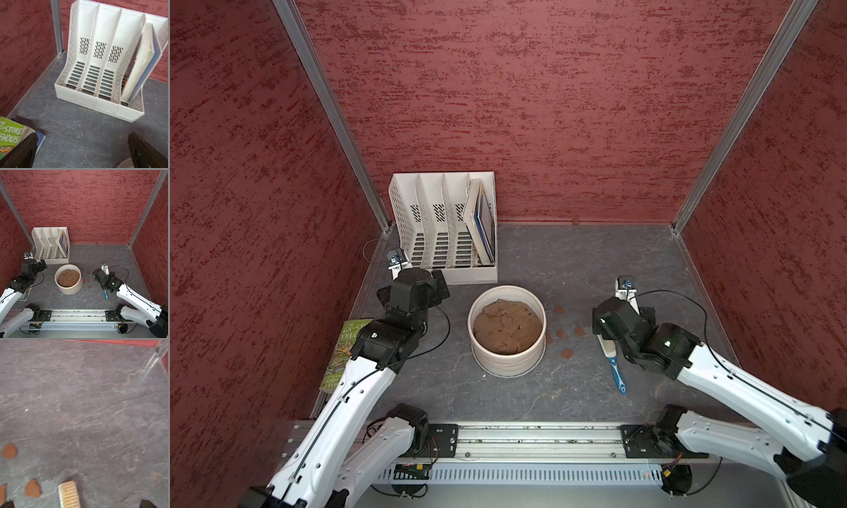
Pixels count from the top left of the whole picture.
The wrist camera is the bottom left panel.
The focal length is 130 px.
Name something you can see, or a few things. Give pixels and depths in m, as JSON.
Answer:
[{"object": "dried mud", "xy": [33, 488], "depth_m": 0.251}]

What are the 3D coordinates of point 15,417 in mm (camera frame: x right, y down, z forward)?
(-170, -15, 319)

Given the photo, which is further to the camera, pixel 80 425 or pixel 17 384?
pixel 17 384

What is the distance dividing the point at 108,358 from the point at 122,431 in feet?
0.86

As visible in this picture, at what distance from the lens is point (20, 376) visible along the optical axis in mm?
382

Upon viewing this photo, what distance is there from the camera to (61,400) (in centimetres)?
36.6

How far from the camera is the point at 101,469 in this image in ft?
0.97

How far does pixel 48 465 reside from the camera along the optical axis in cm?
28.0

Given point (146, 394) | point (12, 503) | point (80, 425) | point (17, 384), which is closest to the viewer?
point (12, 503)

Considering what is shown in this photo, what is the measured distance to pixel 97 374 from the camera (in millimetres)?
435

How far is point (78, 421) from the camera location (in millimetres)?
344

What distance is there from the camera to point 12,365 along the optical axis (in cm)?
39.7

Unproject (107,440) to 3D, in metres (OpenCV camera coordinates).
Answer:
(0.056, 0.040, 0.331)

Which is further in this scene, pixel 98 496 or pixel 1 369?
pixel 1 369

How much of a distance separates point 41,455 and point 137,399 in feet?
1.02

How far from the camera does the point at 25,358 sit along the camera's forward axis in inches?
16.49

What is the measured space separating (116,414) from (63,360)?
236 millimetres

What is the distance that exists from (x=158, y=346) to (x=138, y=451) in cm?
46.2
